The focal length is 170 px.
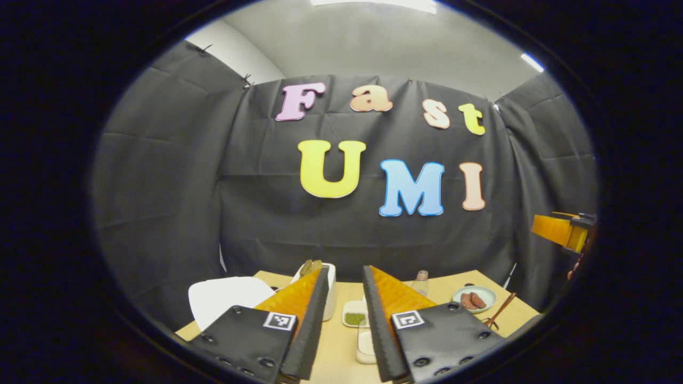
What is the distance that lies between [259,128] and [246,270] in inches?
39.13

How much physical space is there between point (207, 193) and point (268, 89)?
89.5 cm

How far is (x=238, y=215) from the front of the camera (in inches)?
33.04

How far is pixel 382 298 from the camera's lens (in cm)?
8.8

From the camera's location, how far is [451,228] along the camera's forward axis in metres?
0.78

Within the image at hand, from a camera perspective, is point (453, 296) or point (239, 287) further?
point (453, 296)

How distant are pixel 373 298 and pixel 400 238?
801 mm

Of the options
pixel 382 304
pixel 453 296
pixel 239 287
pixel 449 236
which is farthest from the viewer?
pixel 449 236

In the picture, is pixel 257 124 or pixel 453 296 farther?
pixel 257 124

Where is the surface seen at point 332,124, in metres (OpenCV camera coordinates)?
(-0.053, -0.452, 0.877)

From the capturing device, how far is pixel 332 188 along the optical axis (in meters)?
0.85

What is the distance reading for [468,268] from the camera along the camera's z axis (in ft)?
2.48

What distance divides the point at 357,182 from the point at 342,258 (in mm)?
459

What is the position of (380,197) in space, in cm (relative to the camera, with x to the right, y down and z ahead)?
(19.0, 1.5, 83.3)

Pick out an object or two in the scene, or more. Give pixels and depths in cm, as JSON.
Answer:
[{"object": "white rice cooker", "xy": [227, 301], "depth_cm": 31.6}]

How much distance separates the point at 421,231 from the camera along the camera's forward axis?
2.633 ft

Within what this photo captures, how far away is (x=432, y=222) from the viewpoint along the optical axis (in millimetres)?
797

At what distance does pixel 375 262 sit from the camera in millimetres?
829
